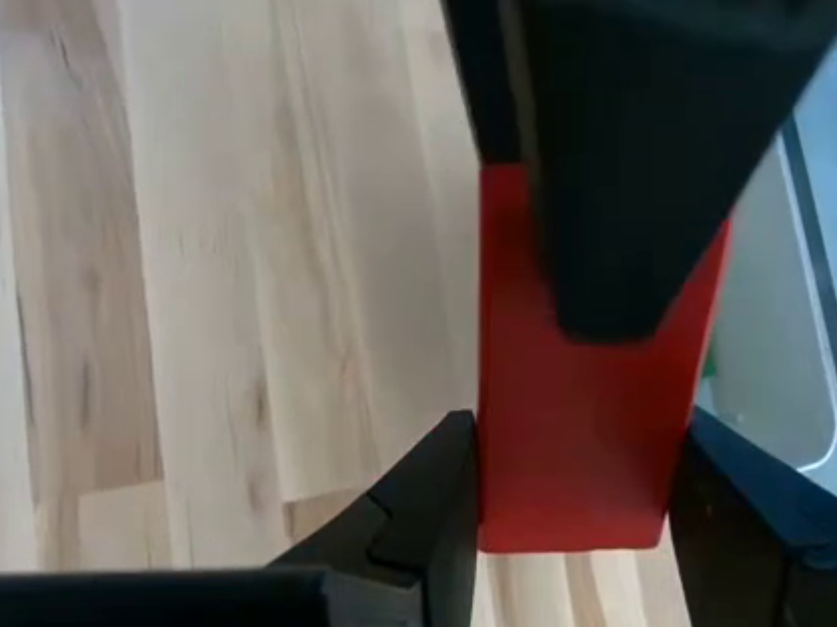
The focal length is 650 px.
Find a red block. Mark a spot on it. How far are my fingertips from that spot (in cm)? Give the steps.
Where the fingertips would meet: pixel (569, 435), depth ≈ 10.9 cm
Red block: pixel (583, 403), depth ≈ 8.8 cm
Ahead = object depth - fingertip depth = 8.8 - 10.9 = -2.1 cm
Right of the fingertips ≈ 0.0 cm
Down from the fingertips ≈ -0.8 cm
Distance = √(ahead² + right² + down²) = √((-2.1)² + 0.0² + (-0.8)²) = 2.2 cm
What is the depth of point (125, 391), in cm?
26.0
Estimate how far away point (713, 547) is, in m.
0.08
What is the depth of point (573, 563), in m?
0.34
